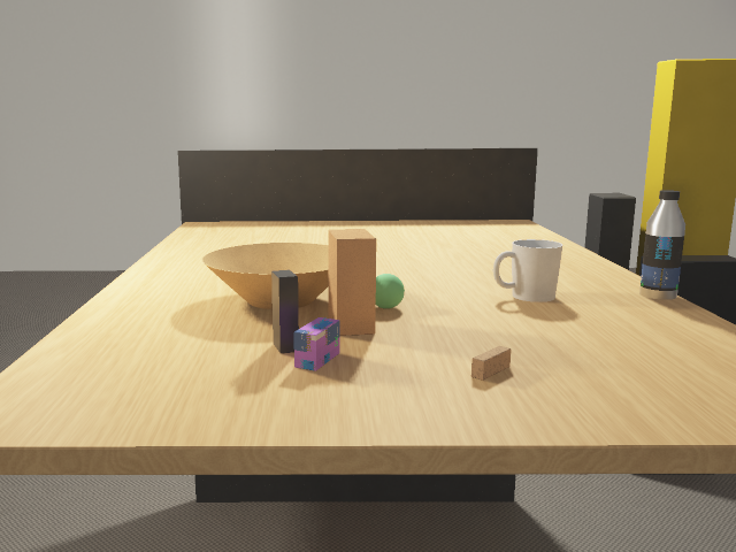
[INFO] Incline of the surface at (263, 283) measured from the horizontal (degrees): 46 deg
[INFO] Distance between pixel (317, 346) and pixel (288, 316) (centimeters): 8 cm
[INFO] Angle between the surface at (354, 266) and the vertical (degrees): 0 deg
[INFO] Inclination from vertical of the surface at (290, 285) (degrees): 0 deg
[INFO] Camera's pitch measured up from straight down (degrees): 77 deg
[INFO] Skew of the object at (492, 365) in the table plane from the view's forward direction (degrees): 41 deg
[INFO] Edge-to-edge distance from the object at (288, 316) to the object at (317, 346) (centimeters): 2 cm
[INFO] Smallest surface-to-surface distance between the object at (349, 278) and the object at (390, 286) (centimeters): 4 cm
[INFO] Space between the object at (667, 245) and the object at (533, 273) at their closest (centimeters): 14 cm
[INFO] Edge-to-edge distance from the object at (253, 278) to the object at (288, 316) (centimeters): 9 cm
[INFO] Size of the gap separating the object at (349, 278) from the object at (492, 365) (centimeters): 19 cm
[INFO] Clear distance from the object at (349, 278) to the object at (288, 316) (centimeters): 7 cm
